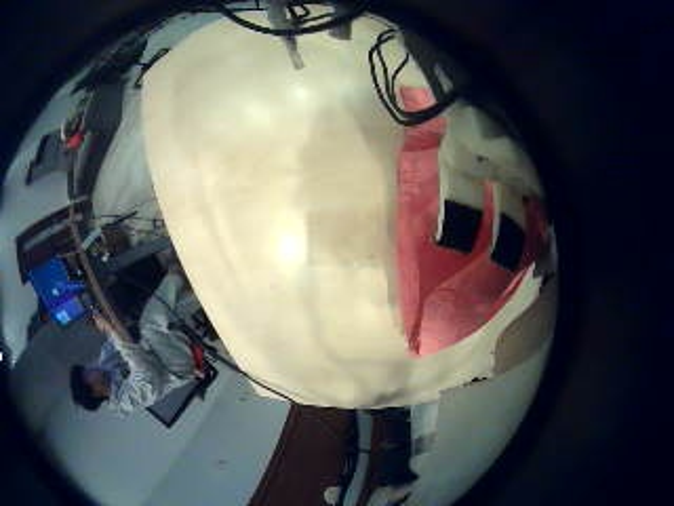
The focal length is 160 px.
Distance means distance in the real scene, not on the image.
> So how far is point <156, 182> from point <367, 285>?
28.6cm
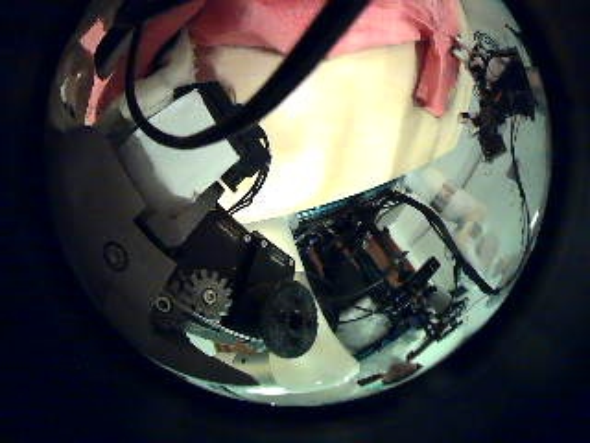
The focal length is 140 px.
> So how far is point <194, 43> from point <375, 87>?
17.1cm
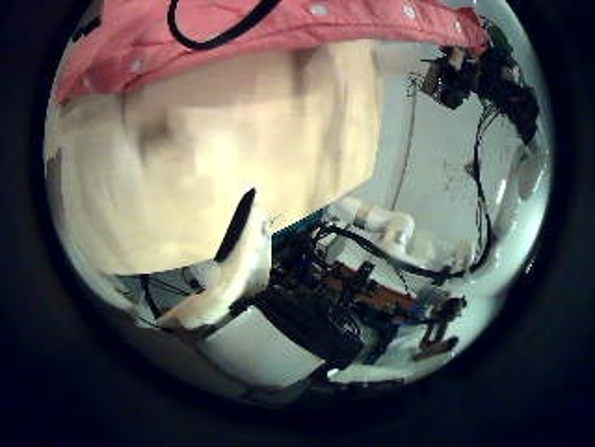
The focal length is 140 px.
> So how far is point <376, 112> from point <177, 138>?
73.5cm
